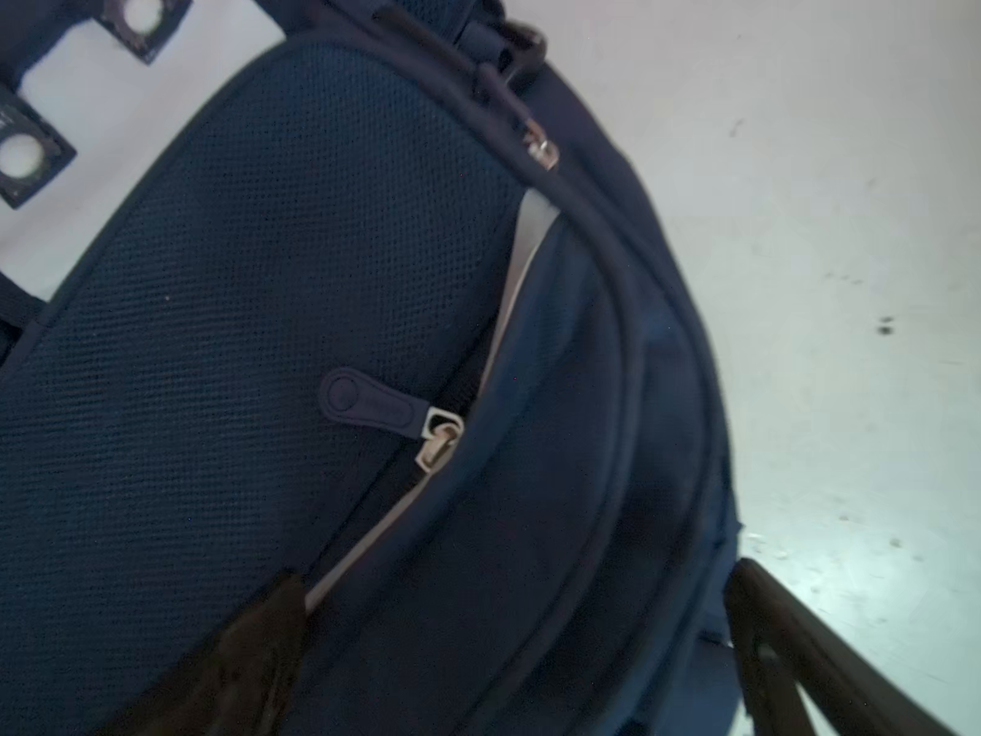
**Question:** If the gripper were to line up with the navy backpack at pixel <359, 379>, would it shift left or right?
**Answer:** left

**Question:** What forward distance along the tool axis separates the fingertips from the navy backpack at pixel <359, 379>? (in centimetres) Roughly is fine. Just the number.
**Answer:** 4

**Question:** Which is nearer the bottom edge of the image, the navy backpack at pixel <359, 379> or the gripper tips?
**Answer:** the gripper tips

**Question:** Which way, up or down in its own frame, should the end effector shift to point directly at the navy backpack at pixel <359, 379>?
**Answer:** up

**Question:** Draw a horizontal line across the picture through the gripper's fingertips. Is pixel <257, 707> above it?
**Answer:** no

